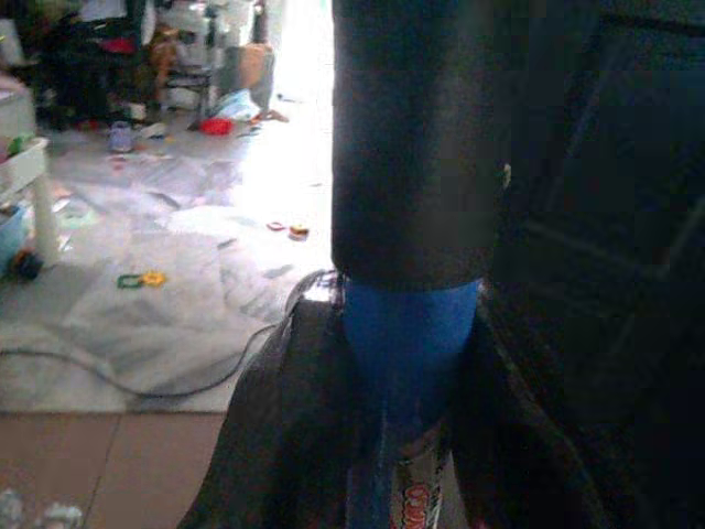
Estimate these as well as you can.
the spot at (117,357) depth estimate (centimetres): 109.4
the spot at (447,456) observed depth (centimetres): 8.2
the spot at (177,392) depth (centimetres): 103.3
